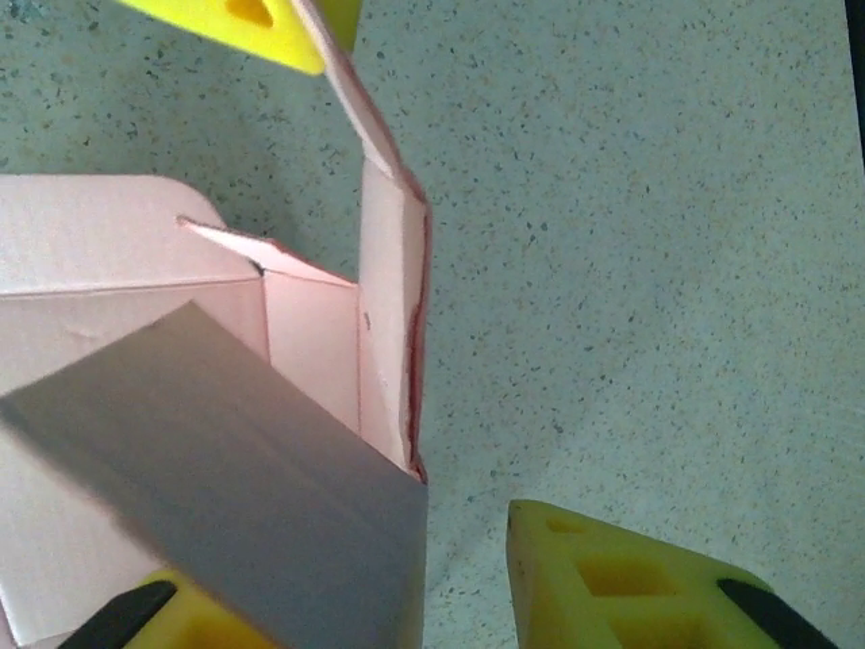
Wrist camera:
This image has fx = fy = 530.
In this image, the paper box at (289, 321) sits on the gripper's left.
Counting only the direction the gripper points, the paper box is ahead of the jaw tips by 108 mm.
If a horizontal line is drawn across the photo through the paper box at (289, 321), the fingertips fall below it.
